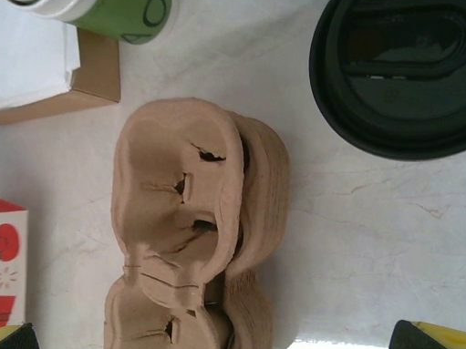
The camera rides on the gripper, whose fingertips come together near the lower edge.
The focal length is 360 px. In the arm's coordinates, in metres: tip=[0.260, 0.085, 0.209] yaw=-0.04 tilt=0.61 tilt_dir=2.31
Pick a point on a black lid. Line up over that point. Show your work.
Black lid: pixel (407, 60)
Where the gripper would land: (328, 242)
Error right in the image ~ 0.047 m
Error up in the image ~ 0.089 m
Image right, in the arm's axes = (cos(yaw), sin(yaw)) = (cos(-0.04), sin(-0.04)) = (0.999, -0.040)
Image up, in the arm's axes = (-sin(yaw), cos(yaw)) = (0.040, 0.999)
Move = error right * image right + error up * image up = 0.047 * (0.999, -0.040) + 0.089 * (0.040, 0.999) = (0.051, 0.087) m
Target = tip + move = (0.260, 0.085) + (0.051, 0.087) = (0.311, 0.172) m
Length of the move = sqrt(0.051**2 + 0.087**2) = 0.101 m
Already lined up (within 0.02 m)? 0.101 >= 0.02, so no
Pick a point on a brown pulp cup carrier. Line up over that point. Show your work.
Brown pulp cup carrier: pixel (202, 188)
Where the gripper would land: (328, 242)
Error right in the image ~ -0.074 m
Error up in the image ~ 0.042 m
Image right, in the arm's axes = (cos(yaw), sin(yaw)) = (cos(-0.04), sin(-0.04)) = (0.999, -0.040)
Image up, in the arm's axes = (-sin(yaw), cos(yaw)) = (0.040, 0.999)
Move = error right * image right + error up * image up = -0.074 * (0.999, -0.040) + 0.042 * (0.040, 0.999) = (-0.072, 0.045) m
Target = tip + move = (0.260, 0.085) + (-0.072, 0.045) = (0.188, 0.130) m
Length of the move = sqrt((-0.072)**2 + 0.045**2) = 0.085 m
Already lined up (within 0.02 m)? 0.085 >= 0.02, so no
